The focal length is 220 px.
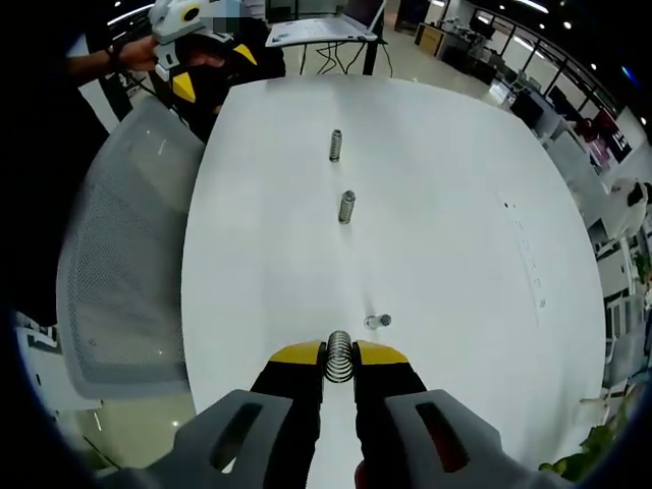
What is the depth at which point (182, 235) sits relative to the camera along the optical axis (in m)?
0.312

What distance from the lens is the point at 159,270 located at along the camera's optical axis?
0.846 ft

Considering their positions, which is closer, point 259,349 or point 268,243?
point 259,349

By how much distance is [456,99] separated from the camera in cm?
50.0

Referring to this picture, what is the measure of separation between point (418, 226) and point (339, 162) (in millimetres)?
158

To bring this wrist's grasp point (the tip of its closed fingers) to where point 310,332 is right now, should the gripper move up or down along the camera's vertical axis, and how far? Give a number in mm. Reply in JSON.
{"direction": "down", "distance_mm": 33}

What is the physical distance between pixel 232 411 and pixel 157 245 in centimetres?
33.9

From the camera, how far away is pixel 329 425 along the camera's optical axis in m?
0.190

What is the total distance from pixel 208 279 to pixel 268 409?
240mm

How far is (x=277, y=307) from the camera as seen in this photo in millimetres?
240

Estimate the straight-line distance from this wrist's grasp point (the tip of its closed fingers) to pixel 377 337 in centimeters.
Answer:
12.6

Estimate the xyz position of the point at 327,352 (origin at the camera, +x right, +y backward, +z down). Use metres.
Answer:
(-0.004, -0.109, 0.057)

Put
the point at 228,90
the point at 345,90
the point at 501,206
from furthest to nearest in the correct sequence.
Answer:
the point at 228,90
the point at 345,90
the point at 501,206

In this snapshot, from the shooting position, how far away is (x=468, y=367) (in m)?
0.222

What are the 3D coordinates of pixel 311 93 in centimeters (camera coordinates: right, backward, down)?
(-5.5, -41.6, -37.2)

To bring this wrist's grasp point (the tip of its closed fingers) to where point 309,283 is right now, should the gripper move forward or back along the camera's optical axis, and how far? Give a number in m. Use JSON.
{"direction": "forward", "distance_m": 0.128}

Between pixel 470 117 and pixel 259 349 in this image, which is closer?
pixel 259 349

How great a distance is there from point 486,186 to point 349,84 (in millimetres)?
422

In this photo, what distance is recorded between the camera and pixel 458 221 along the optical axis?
0.305 m

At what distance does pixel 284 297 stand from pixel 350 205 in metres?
0.133

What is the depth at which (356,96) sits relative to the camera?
1.379 ft

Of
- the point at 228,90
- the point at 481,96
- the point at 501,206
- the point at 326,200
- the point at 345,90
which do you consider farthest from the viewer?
the point at 481,96

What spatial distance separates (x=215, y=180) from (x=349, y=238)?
0.776ft

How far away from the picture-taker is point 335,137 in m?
0.278

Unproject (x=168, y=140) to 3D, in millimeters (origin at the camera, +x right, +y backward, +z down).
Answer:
(-292, -260, -192)

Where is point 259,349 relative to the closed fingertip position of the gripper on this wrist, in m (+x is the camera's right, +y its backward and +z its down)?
(-0.091, -0.094, 0.055)
